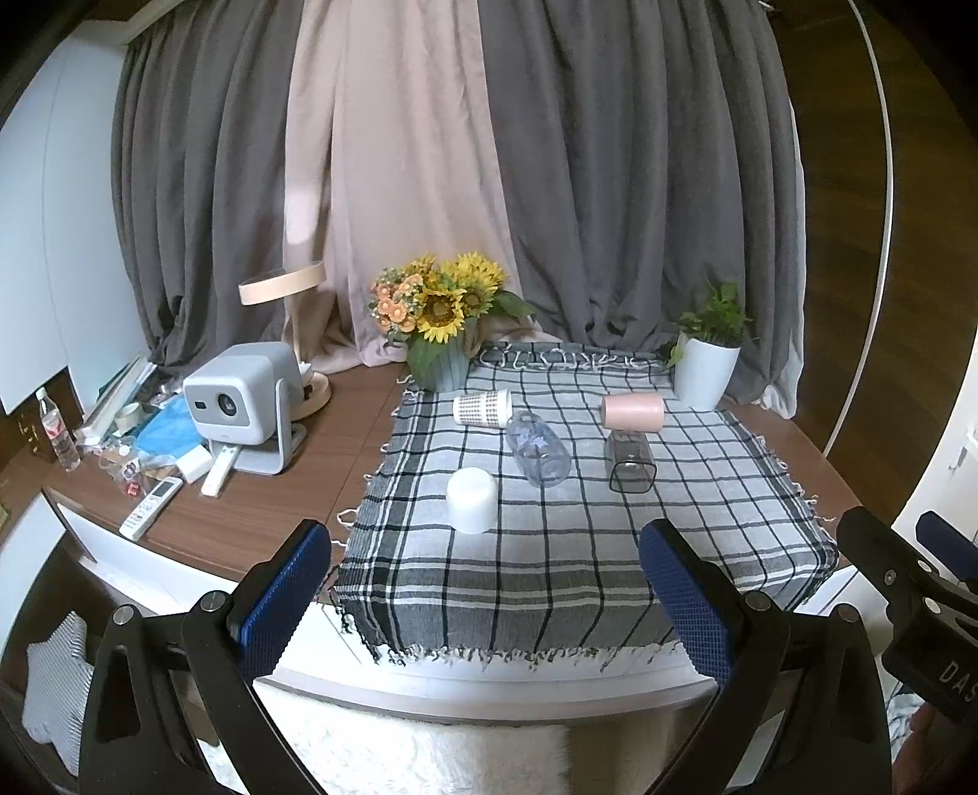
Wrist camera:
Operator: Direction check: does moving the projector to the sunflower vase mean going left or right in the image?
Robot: right
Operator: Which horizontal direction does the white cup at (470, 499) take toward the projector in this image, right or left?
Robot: left
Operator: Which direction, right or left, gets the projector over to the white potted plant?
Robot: right
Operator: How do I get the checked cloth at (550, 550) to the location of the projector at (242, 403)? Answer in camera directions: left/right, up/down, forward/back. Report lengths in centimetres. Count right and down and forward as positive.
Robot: (-42.0, -18.0, 2.1)
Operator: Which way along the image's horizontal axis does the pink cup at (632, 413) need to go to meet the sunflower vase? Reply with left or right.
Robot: left
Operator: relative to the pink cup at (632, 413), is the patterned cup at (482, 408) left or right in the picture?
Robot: left
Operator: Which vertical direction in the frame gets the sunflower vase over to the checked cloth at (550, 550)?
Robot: down
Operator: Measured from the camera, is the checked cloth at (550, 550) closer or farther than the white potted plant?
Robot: closer
